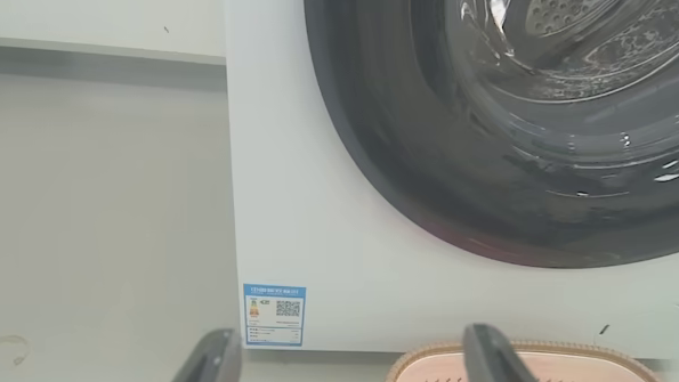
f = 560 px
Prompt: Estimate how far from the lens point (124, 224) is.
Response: The depth is 870 millimetres.

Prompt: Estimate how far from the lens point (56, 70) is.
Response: The depth is 1231 millimetres.

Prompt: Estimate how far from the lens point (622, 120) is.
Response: The depth is 471 millimetres.

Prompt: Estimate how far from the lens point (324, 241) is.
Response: The depth is 551 millimetres.

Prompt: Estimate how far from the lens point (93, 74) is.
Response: The depth is 1221 millimetres.

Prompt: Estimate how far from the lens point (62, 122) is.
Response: The depth is 1083 millimetres.

